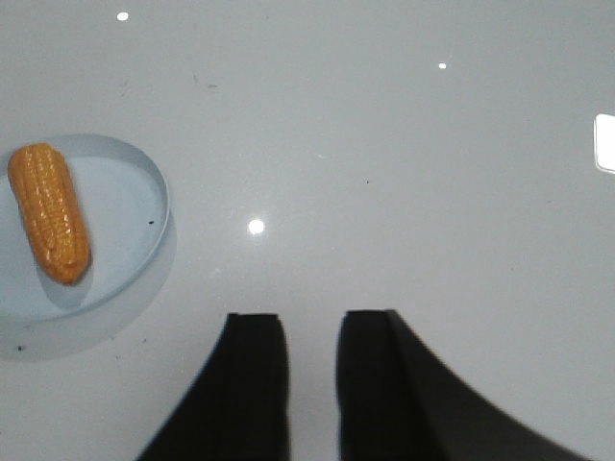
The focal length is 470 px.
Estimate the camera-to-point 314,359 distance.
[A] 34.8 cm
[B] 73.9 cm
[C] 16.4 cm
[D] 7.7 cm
A

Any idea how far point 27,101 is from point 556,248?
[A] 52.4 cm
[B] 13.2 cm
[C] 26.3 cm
A

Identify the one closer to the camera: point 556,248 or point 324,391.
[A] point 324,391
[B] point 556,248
A

